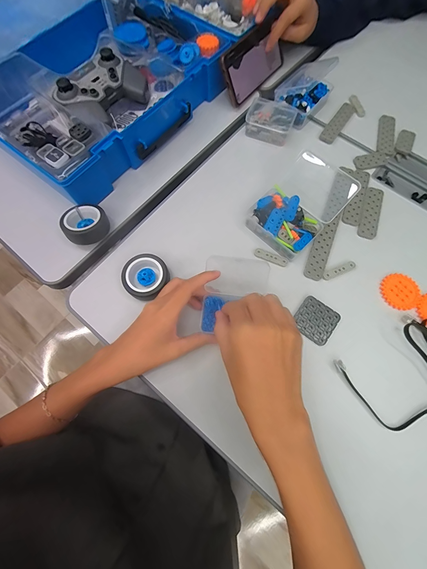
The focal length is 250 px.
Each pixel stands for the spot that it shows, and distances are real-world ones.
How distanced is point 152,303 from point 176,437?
0.269 m

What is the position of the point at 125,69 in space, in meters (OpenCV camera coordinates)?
(-0.136, -0.331, 0.387)

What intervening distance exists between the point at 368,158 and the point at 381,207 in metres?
0.091

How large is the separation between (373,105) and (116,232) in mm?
506

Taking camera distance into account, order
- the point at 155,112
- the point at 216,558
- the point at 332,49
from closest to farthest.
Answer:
the point at 216,558
the point at 155,112
the point at 332,49

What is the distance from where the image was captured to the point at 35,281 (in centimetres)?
97.4

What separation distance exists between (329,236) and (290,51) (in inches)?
15.39

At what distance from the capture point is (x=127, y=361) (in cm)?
27.5

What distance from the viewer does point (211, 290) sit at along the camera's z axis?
318 mm

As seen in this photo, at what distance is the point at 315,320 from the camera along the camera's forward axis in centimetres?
32.9

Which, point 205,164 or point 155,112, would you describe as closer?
point 155,112

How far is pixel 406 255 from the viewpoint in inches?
13.91

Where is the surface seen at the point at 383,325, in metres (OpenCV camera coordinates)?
(0.224, 0.054, 0.330)

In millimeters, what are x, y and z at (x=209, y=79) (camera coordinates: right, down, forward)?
(-6, -342, 418)

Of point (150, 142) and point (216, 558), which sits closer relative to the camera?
point (216, 558)

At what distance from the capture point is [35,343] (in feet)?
2.946

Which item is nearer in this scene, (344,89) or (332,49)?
(344,89)

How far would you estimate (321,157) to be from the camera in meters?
0.413

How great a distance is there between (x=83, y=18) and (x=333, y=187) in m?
0.518

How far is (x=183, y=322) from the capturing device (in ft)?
1.081

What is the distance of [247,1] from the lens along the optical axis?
0.446 m

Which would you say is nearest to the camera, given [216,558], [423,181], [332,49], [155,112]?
[216,558]

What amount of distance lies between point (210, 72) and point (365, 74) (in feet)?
1.036
